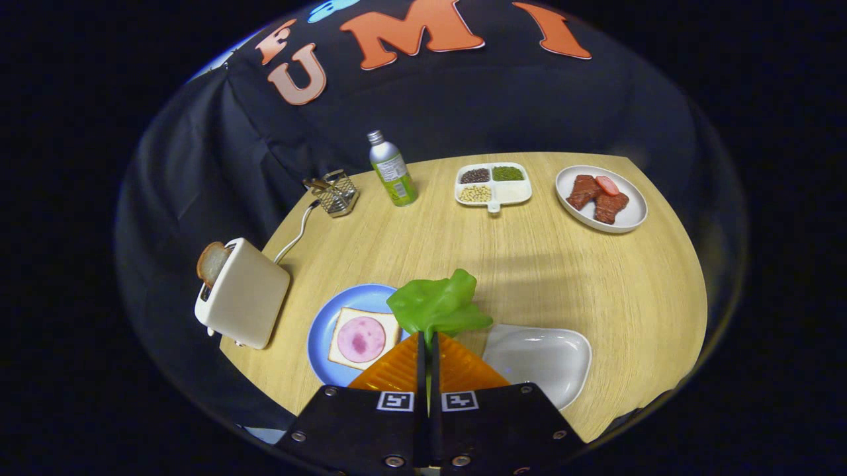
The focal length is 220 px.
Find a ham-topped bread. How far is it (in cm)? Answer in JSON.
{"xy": [361, 338], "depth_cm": 26.0}
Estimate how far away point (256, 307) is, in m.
0.306
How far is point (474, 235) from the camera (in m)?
0.363
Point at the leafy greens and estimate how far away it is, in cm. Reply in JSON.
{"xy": [439, 305], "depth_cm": 15.5}
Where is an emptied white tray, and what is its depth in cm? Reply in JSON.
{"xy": [549, 361], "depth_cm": 18.9}
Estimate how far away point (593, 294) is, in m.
0.229
